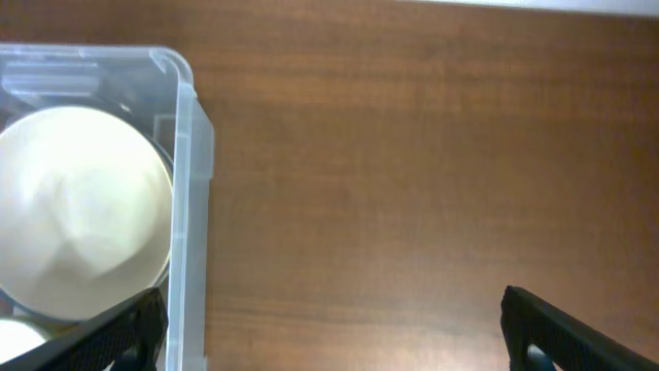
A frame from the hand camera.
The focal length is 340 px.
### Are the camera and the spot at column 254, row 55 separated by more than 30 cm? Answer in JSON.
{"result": true}

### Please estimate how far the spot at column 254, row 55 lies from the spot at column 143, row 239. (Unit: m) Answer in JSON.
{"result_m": 0.253}

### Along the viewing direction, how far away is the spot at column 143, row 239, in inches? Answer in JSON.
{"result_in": 14.3}

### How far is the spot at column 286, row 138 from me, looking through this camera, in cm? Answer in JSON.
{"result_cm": 40.7}

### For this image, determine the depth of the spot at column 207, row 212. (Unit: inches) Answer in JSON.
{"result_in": 15.3}

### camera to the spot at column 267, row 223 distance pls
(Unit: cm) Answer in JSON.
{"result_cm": 39.4}

